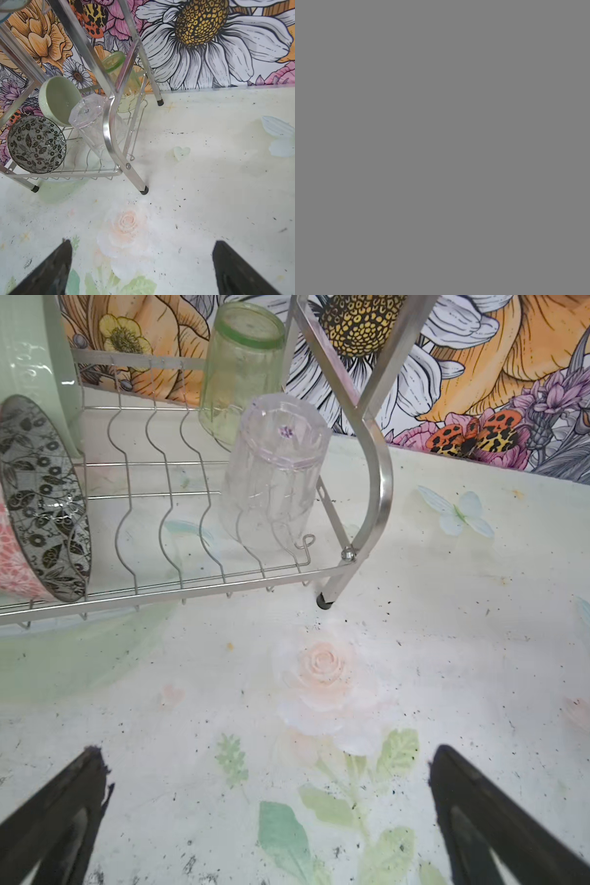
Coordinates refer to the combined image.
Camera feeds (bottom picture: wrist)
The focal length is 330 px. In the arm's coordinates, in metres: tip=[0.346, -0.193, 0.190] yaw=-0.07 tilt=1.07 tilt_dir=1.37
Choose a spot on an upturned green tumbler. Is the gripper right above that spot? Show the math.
Upturned green tumbler: pixel (241, 362)
Spot straight below the gripper: (208, 799)
Offset right in the image ≈ -0.013 m (measured parallel to the ground, though from here the point appears right of the landing spot)
Offset up in the image ≈ 0.296 m
Image right, in the arm's axes = (cos(yaw), sin(yaw)) = (cos(-0.07), sin(-0.07)) = (0.998, -0.070)
Image up, in the arm's axes = (-sin(yaw), cos(yaw)) = (0.070, 0.998)
Move = offset right × image right + offset up × image up = -0.013 × (0.998, -0.070) + 0.296 × (0.070, 0.998) = (0.008, 0.296) m
New position = tip + move = (0.346, -0.193) + (0.008, 0.296) = (0.354, 0.103) m
Distance to move = √(0.008² + 0.296²) = 0.296 m
Lined up (within 0.02 m)? 0.296 ≥ 0.02, so no
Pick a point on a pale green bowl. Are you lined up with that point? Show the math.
Pale green bowl: pixel (15, 357)
Spot straight below the gripper: (208, 799)
Offset right in the image ≈ -0.158 m
Offset up in the image ≈ 0.219 m
Image right, in the arm's axes = (cos(yaw), sin(yaw)) = (cos(-0.07), sin(-0.07)) = (0.998, -0.070)
Image up, in the arm's axes = (-sin(yaw), cos(yaw)) = (0.070, 0.998)
Move = offset right × image right + offset up × image up = -0.158 × (0.998, -0.070) + 0.219 × (0.070, 0.998) = (-0.142, 0.230) m
New position = tip + move = (0.346, -0.193) + (-0.142, 0.230) = (0.204, 0.037) m
Distance to move = √((-0.142)² + 0.230²) = 0.270 m
Lined up (within 0.02 m)? 0.270 ≥ 0.02, so no
